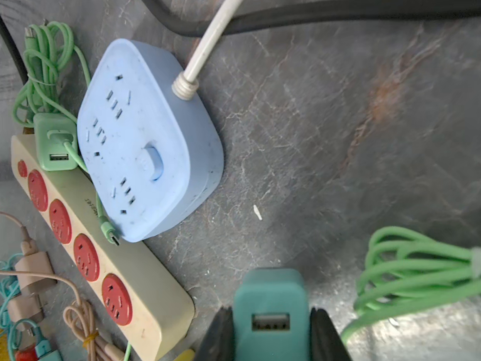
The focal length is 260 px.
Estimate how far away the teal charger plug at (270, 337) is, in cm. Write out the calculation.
Physical span ≈ 2.2 cm
Edges: (234, 338), (309, 337)
Span in pixels = √((309 - 234)² + (338 - 337)²) = 75 px
Depth = focal length × physical span / span in pixels = 260 × 2.2 / 75 = 7.6 cm
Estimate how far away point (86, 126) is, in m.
0.175
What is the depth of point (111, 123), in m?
0.158
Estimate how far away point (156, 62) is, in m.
0.141
